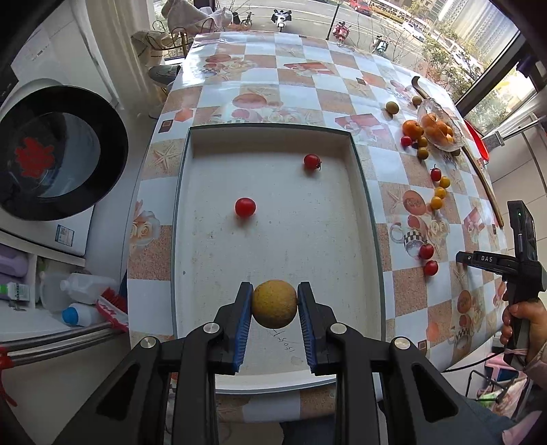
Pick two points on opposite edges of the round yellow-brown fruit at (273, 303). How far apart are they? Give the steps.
Real size ≈ 2.8 cm
Edges: (272, 279), (275, 329)
Size in the image = √((275 - 272)² + (329 - 279)²) = 50 px
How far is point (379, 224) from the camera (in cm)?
25.5
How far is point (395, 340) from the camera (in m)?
0.06
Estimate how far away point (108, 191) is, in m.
0.52
